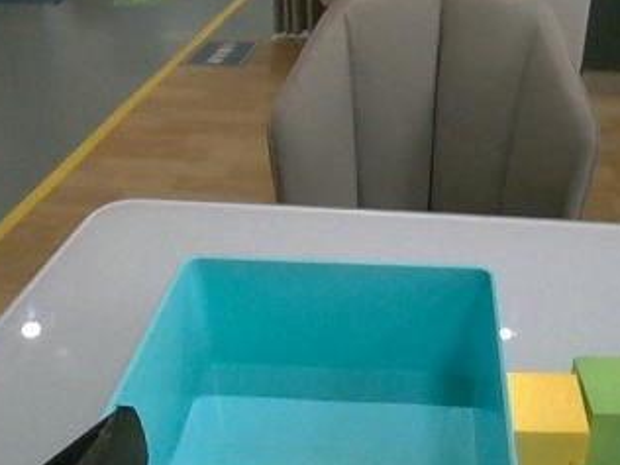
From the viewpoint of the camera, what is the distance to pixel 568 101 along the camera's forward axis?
960 mm

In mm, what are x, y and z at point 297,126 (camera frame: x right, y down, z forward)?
(-14, -134, 1018)

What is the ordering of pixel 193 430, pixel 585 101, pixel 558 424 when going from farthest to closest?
pixel 585 101 > pixel 193 430 > pixel 558 424

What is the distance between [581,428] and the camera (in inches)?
19.22

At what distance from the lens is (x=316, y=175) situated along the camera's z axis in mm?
1044

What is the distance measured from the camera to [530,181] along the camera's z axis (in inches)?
39.31

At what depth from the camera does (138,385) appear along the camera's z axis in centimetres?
51.2

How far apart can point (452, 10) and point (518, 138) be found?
18.1cm

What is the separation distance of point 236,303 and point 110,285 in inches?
8.71

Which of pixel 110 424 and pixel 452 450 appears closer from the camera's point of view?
pixel 110 424

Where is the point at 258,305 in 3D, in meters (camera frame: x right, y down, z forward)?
(-0.040, 0.058, 0.623)

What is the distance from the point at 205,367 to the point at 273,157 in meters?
0.449

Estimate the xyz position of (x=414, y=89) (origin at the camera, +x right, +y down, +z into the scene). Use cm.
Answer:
(13.6, -18.3, 101.3)

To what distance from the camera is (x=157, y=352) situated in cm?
54.8

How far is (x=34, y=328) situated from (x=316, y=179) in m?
0.438

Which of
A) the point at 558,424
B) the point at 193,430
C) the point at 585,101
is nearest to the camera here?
the point at 558,424

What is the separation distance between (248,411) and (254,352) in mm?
56

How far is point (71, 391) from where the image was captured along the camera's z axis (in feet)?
2.133

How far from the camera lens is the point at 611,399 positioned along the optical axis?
1.669 feet

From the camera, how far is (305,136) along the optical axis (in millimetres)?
1024

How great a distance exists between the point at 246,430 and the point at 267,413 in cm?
2.4
